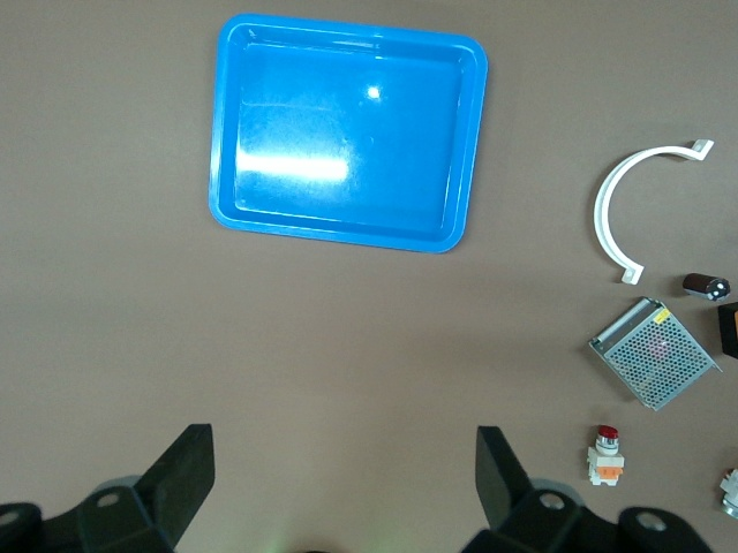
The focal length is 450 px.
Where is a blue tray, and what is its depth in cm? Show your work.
Pixel: (347, 123)
Edge pixels: (213, 117), (475, 147)
Span in the image = √((475 - 213)² + (147 - 117)²) = 264 px
True span ≈ 33.4 cm
Depth = focal length × true span / span in the image = 450 × 33.4 / 264 = 56.9 cm
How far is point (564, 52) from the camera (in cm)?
55.8
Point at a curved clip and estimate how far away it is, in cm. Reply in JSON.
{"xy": [698, 152], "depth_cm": 55.3}
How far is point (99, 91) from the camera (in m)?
0.585
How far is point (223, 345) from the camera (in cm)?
63.6
